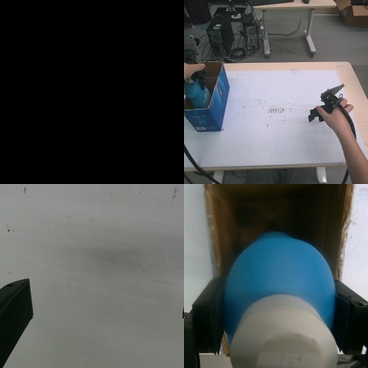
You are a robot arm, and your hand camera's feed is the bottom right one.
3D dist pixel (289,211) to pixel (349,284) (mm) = 169
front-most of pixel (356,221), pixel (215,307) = pixel (215,307)
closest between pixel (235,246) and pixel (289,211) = pixel (235,246)
